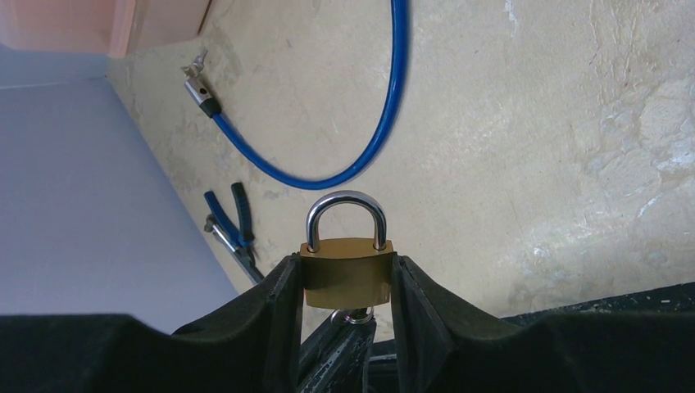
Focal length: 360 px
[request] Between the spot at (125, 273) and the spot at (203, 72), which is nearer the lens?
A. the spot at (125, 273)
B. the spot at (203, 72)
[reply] B. the spot at (203, 72)
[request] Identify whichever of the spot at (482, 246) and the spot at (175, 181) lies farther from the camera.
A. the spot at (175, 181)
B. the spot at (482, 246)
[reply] A. the spot at (175, 181)
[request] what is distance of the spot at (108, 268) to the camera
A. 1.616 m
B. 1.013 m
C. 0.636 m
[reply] C. 0.636 m
